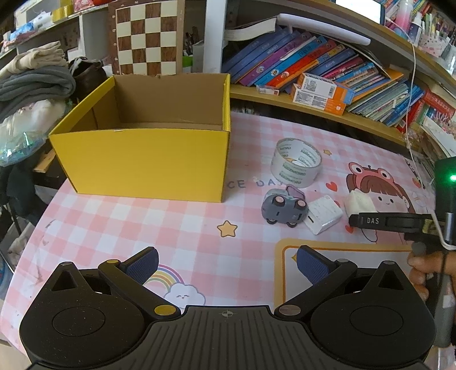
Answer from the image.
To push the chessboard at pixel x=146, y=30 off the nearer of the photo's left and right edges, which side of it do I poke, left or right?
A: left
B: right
B
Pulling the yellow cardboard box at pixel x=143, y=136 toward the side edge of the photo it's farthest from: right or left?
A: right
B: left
A
